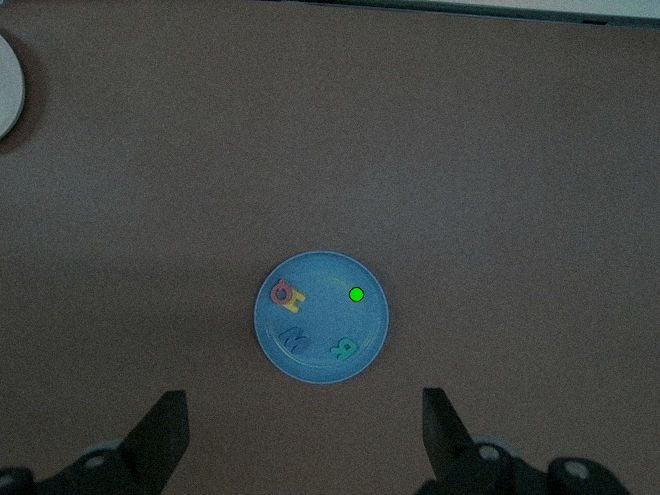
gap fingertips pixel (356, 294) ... 44.2 centimetres
